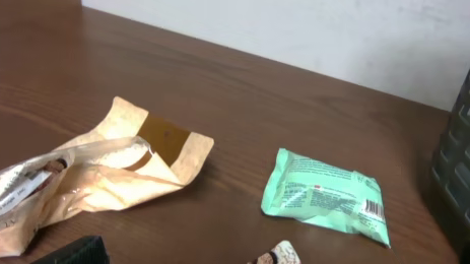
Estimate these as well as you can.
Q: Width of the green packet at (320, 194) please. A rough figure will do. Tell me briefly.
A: Looks like 6 cm.
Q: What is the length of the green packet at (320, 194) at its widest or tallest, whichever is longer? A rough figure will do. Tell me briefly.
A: I'd guess 11 cm.
